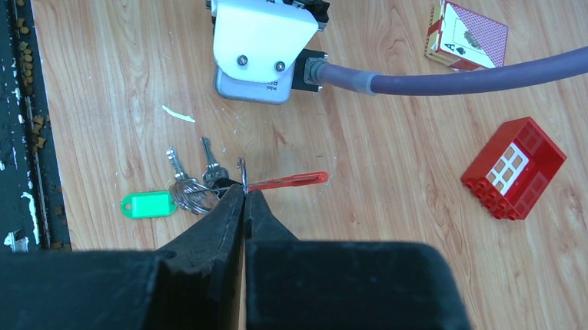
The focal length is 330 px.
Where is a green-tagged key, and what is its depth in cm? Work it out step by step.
Pixel: (152, 204)
Opposite edges: (121, 207), (174, 202)
Apparent size = sqrt((174 - 121)^2 + (207 - 202)^2) = 53 px
Real size ≈ 4.7 cm
Depth = focal length * real size / apparent size = 330 * 4.7 / 53 = 29.3 cm
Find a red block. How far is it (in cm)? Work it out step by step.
Pixel: (516, 164)
Opposite edges: (486, 207), (543, 131)
Apparent size = sqrt((543 - 486)^2 + (207 - 131)^2) = 95 px
Real size ≈ 10.7 cm
Depth = focal length * real size / apparent size = 330 * 10.7 / 95 = 37.2 cm
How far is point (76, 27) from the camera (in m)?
0.30
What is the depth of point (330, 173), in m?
0.34
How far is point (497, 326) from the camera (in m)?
0.36
